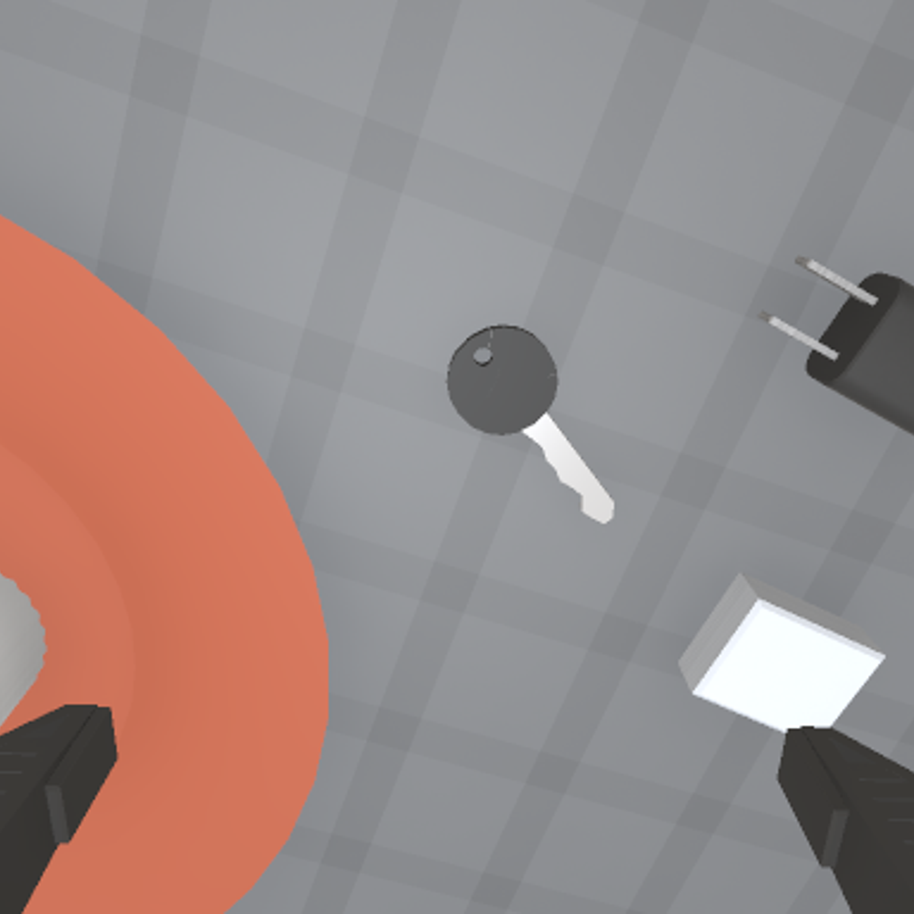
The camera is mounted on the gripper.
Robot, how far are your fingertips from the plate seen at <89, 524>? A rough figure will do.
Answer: Looks like 0.11 m.
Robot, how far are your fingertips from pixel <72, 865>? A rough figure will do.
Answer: Looks like 0.15 m.
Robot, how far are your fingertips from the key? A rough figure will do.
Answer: Looks like 0.08 m.
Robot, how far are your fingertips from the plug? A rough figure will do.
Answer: Looks like 0.12 m.
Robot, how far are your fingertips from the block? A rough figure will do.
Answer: Looks like 0.10 m.
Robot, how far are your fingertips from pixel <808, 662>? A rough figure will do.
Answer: Looks like 0.11 m.
